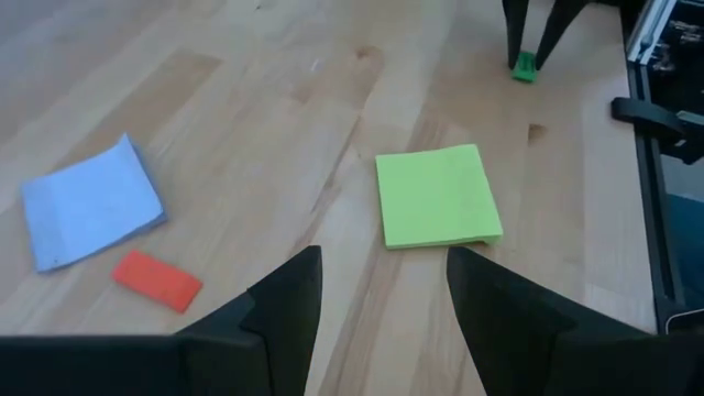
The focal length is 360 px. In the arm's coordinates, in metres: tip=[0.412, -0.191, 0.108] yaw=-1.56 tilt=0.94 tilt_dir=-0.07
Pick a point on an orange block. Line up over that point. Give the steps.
Orange block: pixel (156, 279)
Spot straight below the gripper: (351, 344)
Error right in the picture ≈ -0.116 m
Error up in the picture ≈ 0.032 m
Picture right, in the arm's axes = (cos(yaw), sin(yaw)) = (cos(-1.56), sin(-1.56)) = (0.011, -1.000)
Picture up, in the arm's axes = (-sin(yaw), cos(yaw)) = (1.000, 0.011)
Move = error right * picture right + error up * picture up = -0.116 * (0.011, -1.000) + 0.032 * (1.000, 0.011) = (0.031, 0.116) m
New position = tip + move = (0.412, -0.191) + (0.031, 0.116) = (0.443, -0.075) m
Distance to move = sqrt(0.031^2 + 0.116^2) = 0.120 m
Already lined up (within 0.02 m)? 0.120 >= 0.02, so no
